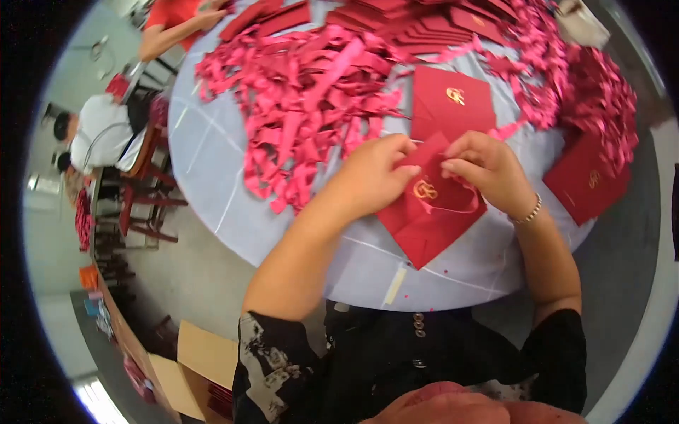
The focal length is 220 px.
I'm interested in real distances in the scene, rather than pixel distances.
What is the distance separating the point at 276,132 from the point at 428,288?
32.2 centimetres

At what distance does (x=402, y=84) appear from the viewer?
303 millimetres

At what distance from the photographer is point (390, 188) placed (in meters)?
0.21

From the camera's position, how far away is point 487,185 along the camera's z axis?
197mm

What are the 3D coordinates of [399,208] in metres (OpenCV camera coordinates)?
(0.076, -0.005, 0.268)

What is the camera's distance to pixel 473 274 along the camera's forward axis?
266mm

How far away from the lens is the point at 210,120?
1.248ft

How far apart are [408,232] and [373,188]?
96 mm

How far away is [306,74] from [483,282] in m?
0.41

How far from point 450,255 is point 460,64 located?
340 mm

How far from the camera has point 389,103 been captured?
0.30 m

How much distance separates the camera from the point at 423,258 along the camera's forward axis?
0.28 metres

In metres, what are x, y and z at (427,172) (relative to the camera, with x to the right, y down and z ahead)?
(0.114, -0.051, 0.263)

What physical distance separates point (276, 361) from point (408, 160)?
28.4 cm

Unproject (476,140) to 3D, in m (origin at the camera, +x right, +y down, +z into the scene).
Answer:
(0.152, -0.081, 0.199)

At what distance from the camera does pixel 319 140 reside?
0.953 feet

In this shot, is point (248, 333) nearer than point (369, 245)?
Yes

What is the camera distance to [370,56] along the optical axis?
258 millimetres

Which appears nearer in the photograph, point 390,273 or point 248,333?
point 248,333

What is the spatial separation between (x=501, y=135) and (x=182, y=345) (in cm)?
107.9
